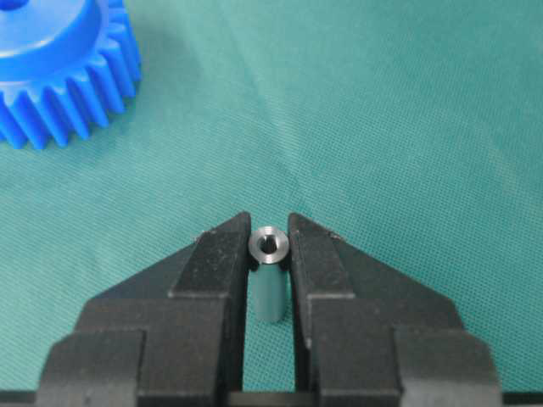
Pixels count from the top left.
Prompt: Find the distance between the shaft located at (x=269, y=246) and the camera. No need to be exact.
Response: 6 inches.

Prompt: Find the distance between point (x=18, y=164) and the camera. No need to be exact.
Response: 9 inches.

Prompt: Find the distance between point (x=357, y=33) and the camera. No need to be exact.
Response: 10 inches.

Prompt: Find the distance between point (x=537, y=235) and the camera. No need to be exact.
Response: 8 inches.

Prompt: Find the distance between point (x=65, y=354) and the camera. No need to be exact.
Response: 3 inches.

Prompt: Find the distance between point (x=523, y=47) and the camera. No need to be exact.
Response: 10 inches.

